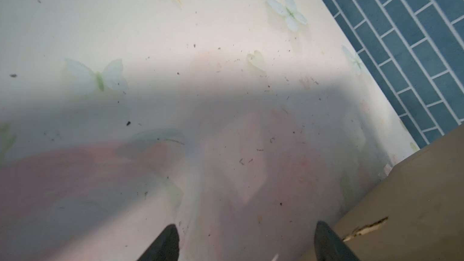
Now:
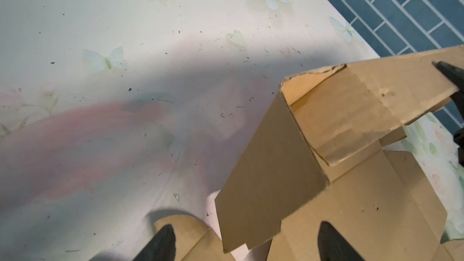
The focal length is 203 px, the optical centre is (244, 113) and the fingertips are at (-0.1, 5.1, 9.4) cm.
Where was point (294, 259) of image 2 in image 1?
out of view
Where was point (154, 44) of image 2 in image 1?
[163, 59]
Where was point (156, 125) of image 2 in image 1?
[161, 178]
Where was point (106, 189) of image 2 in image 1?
out of view
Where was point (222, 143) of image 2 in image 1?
[241, 202]
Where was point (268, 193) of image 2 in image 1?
out of view
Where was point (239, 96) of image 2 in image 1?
[259, 136]
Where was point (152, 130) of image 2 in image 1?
[155, 186]
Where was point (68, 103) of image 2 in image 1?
[33, 143]
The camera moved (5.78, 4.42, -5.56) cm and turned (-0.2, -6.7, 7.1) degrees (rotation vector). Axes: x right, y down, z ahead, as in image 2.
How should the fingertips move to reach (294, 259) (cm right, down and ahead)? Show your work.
Match in image 1: out of view, so can't triangulate
Depth ≈ 22.7 cm
Right of the camera ≈ 5.6 cm
Down from the camera ≈ 15.1 cm
Offset = (right, down, depth) − fingertips = (5.6, 15.1, 22.7) − (-0.1, 5.1, 9.4) = (5.7, 10.0, 13.3) cm
Would the fingertips close on that exact spot? no
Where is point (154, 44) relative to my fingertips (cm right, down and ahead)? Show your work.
Match in image 1: (163, 59)
Lens distortion: small
Without the rotation = (163, 59) rotated by (0.2, 6.7, -7.1) degrees = (184, 69)
Disparity in x = 184 − 154 = 30 px
Pixels from centre = 184 − 244 = -60 px
Depth = (focal length × move right − pixels from centre × move ahead) / disparity = (203 × 5.78 − (-60) × (-5.56)) / 30 = (1173.34 − 333.6) / 30 = 839.74 / 30 = 28.0 cm
Right of the camera ≈ -12.5 cm
Down from the camera ≈ -9.0 cm
Offset = (right, down, depth) − fingertips = (-12.5, -9.0, 28.0) − (-0.1, 5.1, 9.4) = (-12.4, -14.1, 18.6) cm
Would the fingertips close on that exact spot? no
